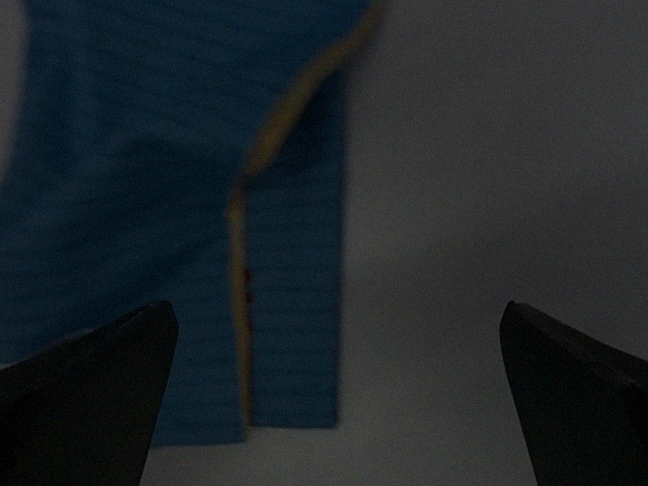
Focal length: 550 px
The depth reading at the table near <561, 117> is 279 mm.
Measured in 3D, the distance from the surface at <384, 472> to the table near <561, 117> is 213 mm.
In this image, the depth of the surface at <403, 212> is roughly 293 mm.
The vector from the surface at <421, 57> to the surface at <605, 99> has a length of 97 mm.
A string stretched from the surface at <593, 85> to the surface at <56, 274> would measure 289 mm.
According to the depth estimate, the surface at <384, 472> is 299 mm from the camera.
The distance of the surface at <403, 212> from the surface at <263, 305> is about 92 mm.
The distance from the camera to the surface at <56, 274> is 271 mm.
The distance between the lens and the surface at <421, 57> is 290 mm.
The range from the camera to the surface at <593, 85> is 276 mm.
